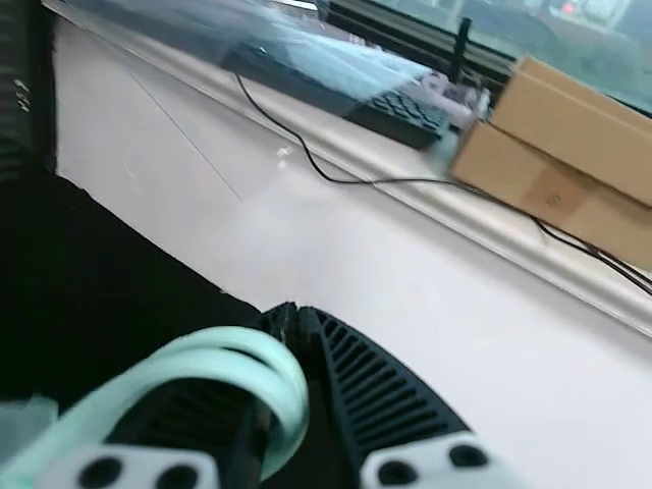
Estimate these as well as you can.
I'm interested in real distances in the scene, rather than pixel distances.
* **spatial distance the spot at pixel (70, 302) to the spot at pixel (527, 332):** 51.0 cm
* **the spot at pixel (396, 293) z-depth:** 50.0 cm
* **the spot at pixel (517, 189) depth from viewpoint:** 39.3 cm
* **lens-to-spot at pixel (559, 224) distance:** 39.1 cm
* **further back: the spot at pixel (426, 113) or the spot at pixel (70, 302):** the spot at pixel (70, 302)
* **3D distance between the spot at pixel (627, 272) and the spot at pixel (559, 224):** 6.3 cm
* **lens-to-spot at pixel (527, 332) distance:** 44.0 cm
